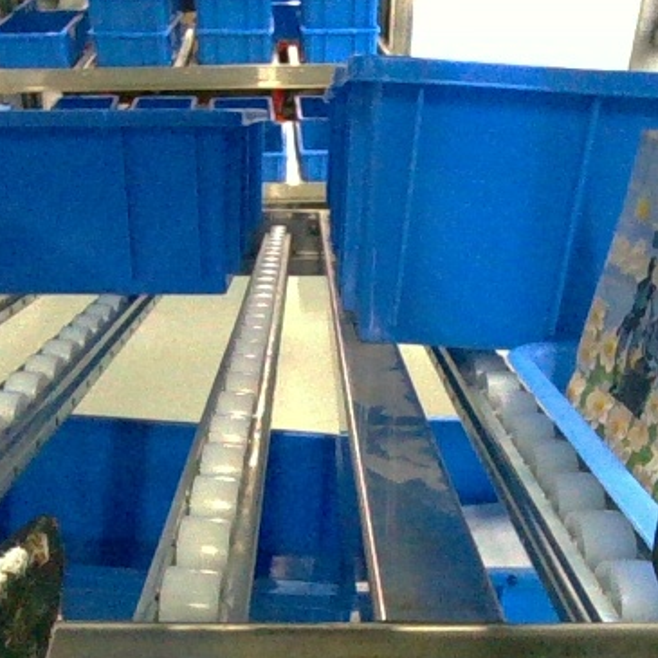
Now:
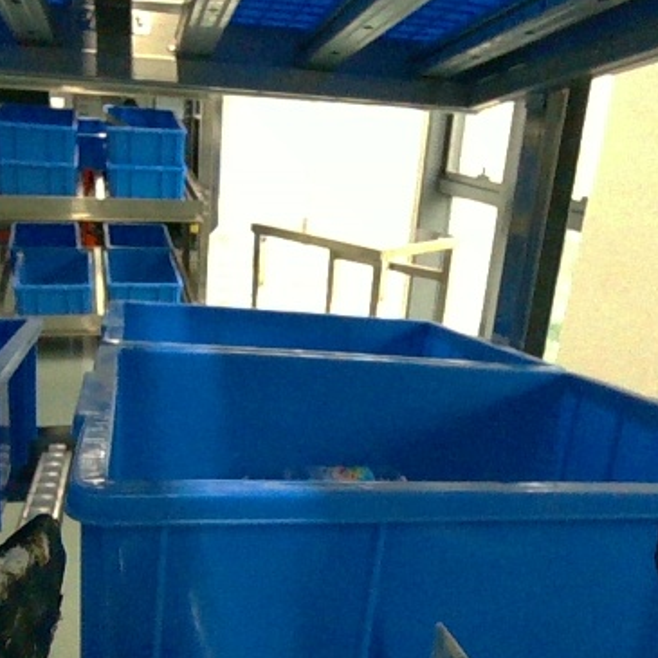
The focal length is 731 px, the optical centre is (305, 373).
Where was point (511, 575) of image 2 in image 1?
out of view
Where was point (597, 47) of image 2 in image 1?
out of view
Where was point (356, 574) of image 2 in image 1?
[570, 147]
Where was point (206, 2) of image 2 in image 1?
out of view
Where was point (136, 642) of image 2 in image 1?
[394, 190]
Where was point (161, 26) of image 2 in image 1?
out of view
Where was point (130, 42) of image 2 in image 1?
out of view
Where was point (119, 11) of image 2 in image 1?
out of view
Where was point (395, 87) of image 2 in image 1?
out of view
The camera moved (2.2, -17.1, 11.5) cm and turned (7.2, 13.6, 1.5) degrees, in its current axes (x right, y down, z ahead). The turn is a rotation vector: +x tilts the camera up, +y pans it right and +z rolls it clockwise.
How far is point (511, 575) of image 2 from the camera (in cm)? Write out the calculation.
Same point in image 1: out of view, so can't triangulate
Estimated depth ~ 36.1 cm
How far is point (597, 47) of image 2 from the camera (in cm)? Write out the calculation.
Same point in image 1: out of view, so can't triangulate
Estimated depth ~ 65.7 cm
